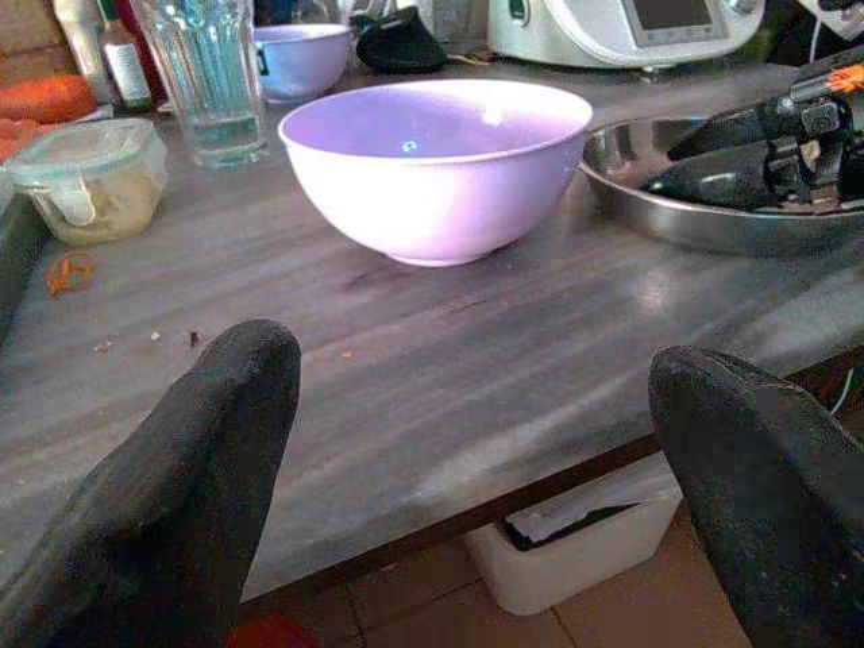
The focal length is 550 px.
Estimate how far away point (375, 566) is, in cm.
15.7
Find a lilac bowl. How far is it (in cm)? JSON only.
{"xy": [429, 172], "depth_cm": 19.4}
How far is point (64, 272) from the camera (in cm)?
27.5
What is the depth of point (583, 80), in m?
0.572
